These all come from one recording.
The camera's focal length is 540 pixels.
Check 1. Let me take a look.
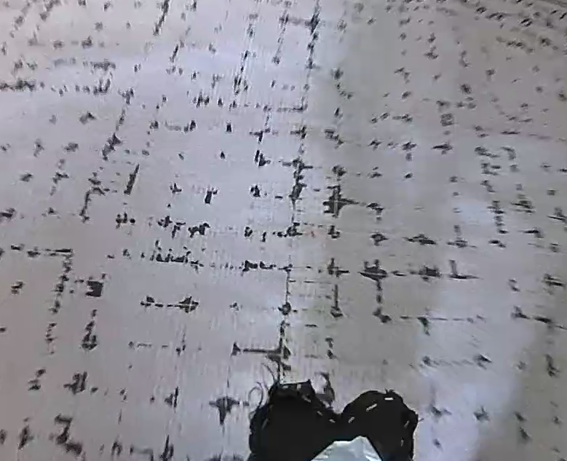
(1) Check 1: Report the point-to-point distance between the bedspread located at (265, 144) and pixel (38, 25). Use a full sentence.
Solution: Between the bedspread located at (265, 144) and pixel (38, 25), the distance is 0.192 meters.
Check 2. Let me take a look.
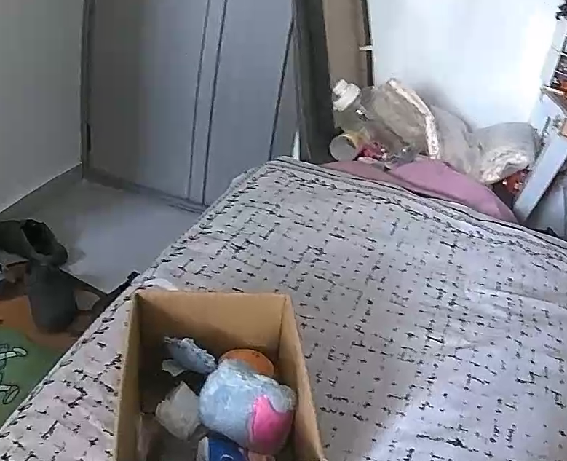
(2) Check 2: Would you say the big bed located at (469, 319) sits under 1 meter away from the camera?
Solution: yep
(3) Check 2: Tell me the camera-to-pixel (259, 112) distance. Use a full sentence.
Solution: Pixel (259, 112) has a depth from the camera of 1.610 meters.
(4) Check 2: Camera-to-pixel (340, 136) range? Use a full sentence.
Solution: The camera is separated from pixel (340, 136) by 1.196 meters.
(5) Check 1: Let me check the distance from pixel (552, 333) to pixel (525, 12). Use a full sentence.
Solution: Measured point to point, pixel (552, 333) and pixel (525, 12) are 0.298 meters apart.
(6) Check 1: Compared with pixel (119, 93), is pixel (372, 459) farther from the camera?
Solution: nope
